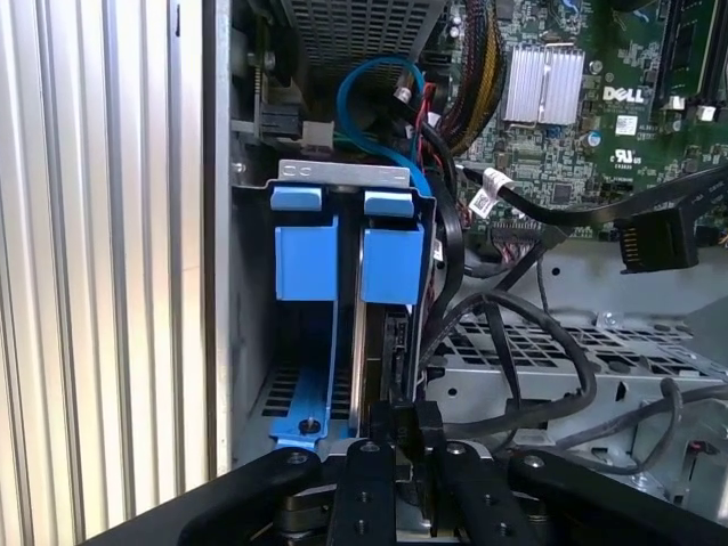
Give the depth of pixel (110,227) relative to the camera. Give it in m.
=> 0.304m
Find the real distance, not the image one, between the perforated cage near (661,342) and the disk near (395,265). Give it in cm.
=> 22.8cm
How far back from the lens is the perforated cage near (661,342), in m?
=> 0.287m
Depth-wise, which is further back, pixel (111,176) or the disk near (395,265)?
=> pixel (111,176)
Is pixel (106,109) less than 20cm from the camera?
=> no
